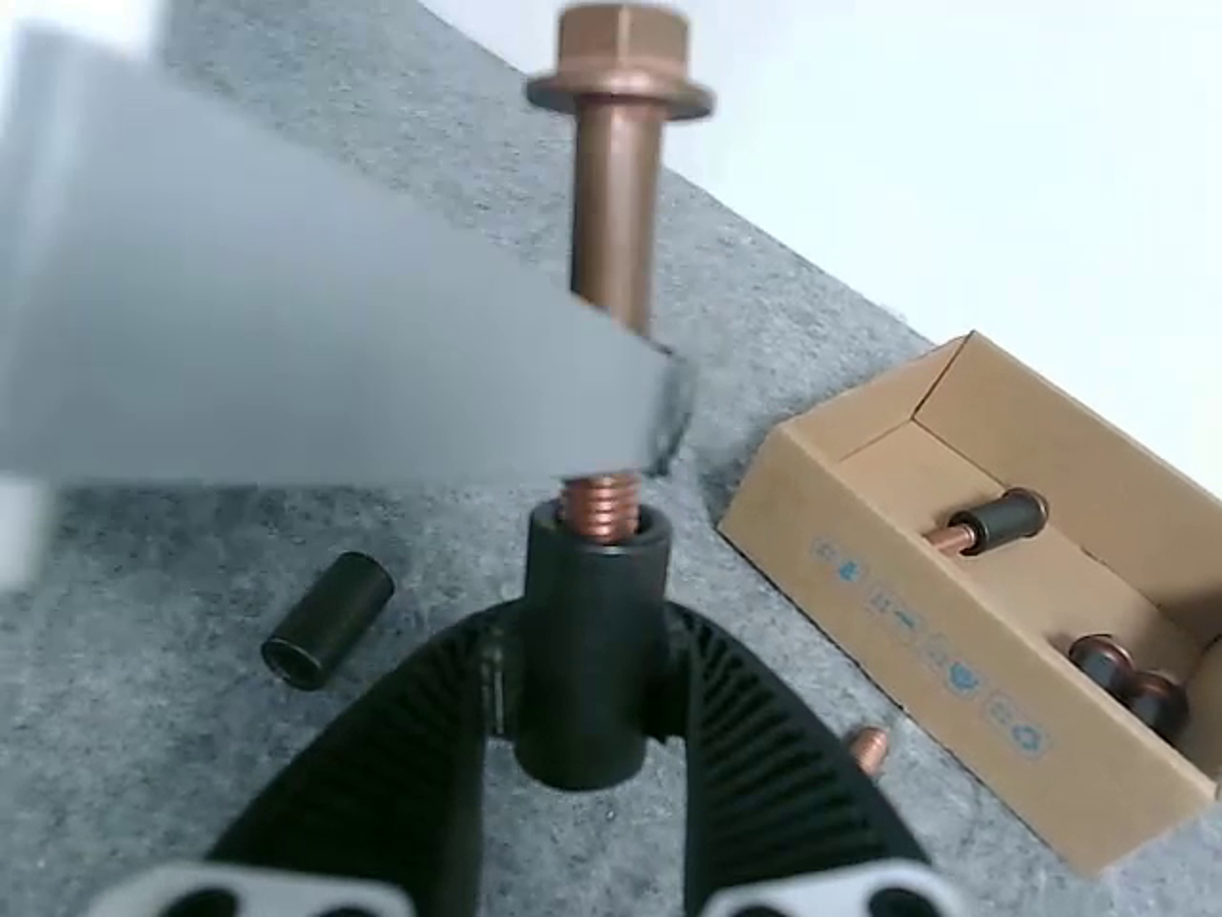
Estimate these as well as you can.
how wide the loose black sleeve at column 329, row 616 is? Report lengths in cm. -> 1.8 centimetres
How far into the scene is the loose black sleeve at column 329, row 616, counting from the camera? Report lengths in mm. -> 218 millimetres
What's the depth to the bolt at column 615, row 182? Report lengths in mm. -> 94 millimetres
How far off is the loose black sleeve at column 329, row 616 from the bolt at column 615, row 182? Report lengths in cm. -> 16.0 centimetres
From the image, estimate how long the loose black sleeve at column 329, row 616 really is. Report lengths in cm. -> 3.7 centimetres
